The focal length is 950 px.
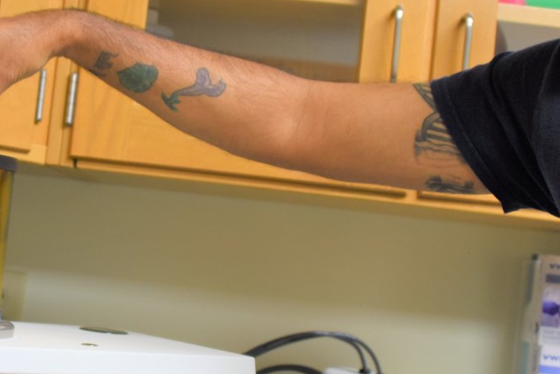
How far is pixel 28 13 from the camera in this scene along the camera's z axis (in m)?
1.08

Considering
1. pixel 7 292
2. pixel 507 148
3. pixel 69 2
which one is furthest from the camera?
pixel 7 292

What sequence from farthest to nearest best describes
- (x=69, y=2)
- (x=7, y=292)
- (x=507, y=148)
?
1. (x=7, y=292)
2. (x=69, y=2)
3. (x=507, y=148)

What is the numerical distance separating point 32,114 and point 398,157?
1.64 ft

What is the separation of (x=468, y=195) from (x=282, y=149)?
0.29 meters

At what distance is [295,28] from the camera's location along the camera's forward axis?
1385 millimetres

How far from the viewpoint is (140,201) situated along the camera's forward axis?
1637 mm

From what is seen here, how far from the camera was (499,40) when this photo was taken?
1.37m

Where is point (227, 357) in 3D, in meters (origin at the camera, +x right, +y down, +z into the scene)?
(-0.06, 0.19, 1.04)

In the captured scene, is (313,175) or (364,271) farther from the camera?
(364,271)

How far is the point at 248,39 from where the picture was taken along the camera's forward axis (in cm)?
139

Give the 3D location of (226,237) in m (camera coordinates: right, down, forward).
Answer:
(-0.09, 0.09, 1.64)

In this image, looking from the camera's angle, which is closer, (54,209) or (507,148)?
(507,148)

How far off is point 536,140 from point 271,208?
702mm

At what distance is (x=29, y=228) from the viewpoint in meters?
1.62

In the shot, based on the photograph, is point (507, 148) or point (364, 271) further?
point (364, 271)

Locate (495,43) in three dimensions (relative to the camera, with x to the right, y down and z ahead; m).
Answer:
(0.30, -0.20, 1.36)

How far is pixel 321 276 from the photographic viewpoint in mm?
1634

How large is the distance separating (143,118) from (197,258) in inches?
15.5

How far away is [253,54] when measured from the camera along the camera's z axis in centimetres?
138

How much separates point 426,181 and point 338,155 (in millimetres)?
109

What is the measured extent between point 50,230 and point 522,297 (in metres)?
0.81

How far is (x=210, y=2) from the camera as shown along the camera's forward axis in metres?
1.38
